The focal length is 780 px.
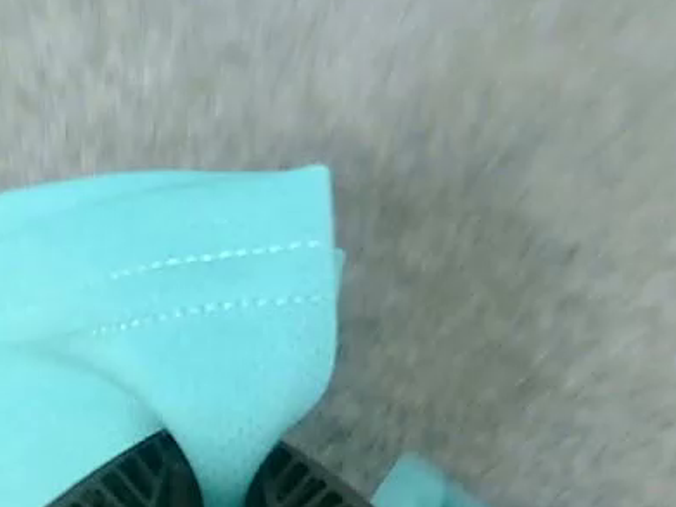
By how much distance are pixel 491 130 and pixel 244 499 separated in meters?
0.26

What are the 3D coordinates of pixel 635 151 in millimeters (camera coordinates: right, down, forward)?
(134, -45, 371)

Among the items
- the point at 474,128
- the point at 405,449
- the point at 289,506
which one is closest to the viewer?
the point at 289,506

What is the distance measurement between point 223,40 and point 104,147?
0.07 m

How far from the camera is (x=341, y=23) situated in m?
0.35

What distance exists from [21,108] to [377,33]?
0.503ft

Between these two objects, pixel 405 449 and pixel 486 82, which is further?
pixel 486 82

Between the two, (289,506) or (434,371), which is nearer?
(289,506)

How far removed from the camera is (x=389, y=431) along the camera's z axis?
0.32 m

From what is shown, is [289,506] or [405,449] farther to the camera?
[405,449]

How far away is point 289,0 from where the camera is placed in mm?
343

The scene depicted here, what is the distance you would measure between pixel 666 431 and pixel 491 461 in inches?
3.22

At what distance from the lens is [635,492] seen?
337mm

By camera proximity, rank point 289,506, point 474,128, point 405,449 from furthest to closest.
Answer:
point 474,128 → point 405,449 → point 289,506

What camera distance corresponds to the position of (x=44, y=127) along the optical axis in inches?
12.11

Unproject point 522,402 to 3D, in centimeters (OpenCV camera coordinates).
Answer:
(7.8, 6.3, 33.3)

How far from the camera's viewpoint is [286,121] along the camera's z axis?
33.3 cm

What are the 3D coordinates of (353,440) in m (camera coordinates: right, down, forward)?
(0.006, 0.076, 0.312)

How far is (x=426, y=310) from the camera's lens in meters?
0.33

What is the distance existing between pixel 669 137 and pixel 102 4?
258 mm

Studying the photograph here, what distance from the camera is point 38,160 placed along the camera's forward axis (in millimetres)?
305

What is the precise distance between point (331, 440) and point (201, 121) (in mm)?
141

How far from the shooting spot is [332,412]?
312mm
